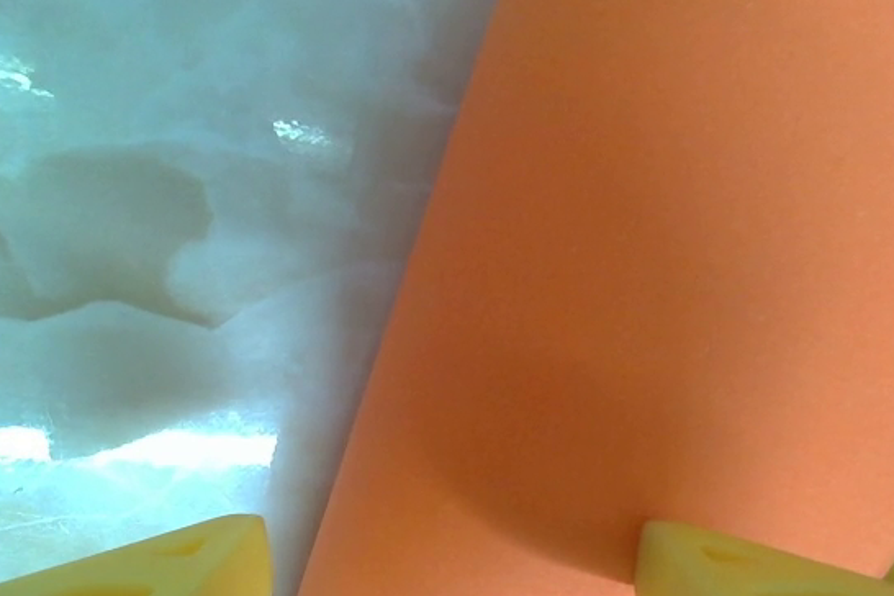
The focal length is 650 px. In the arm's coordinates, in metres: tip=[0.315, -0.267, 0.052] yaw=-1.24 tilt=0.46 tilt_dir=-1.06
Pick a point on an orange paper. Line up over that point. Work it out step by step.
Orange paper: pixel (691, 300)
Where the gripper would land: (438, 525)
Offset right in the picture ≈ 0.031 m
Offset up in the picture ≈ 0.036 m
Picture right, in the arm's axes = (cos(yaw), sin(yaw)) = (cos(-1.24), sin(-1.24)) = (0.325, -0.946)
Picture up, in the arm's axes = (-sin(yaw), cos(yaw)) = (0.946, 0.325)
Move = offset right × picture right + offset up × picture up = 0.031 × (0.325, -0.946) + 0.036 × (0.946, 0.325) = (0.044, -0.018) m
Target = tip + move = (0.315, -0.267) + (0.044, -0.018) = (0.359, -0.285) m
Distance to move = √(0.044² + (-0.018)²) = 0.048 m
Lined up before the move (within 0.02 m)? 0.048 ≥ 0.02, so no
